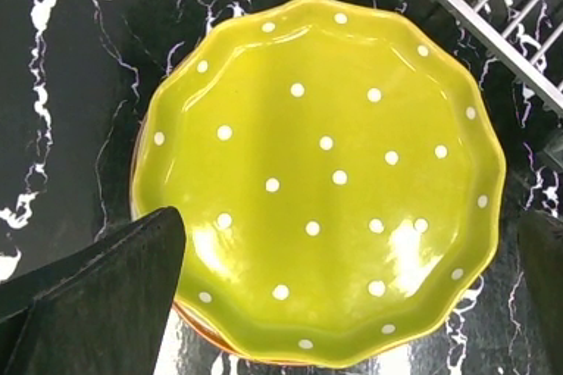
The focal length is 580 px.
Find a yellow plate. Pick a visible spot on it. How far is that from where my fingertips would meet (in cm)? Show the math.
Where the fingertips would meet: pixel (354, 227), depth ≈ 14.9 cm
Yellow plate: pixel (325, 155), depth ≈ 31.8 cm
Forward = object depth - fingertip depth = 31.8 - 14.9 = 16.9 cm
Right of the fingertips ≈ -1.8 cm
Down from the fingertips ≈ -1.8 cm
Total distance = sqrt(forward^2 + right^2 + down^2) = sqrt(16.9^2 + (-1.8)^2 + (-1.8)^2) = 17.1 cm
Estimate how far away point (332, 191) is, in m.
0.315
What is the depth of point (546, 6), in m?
0.405
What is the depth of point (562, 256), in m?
0.121
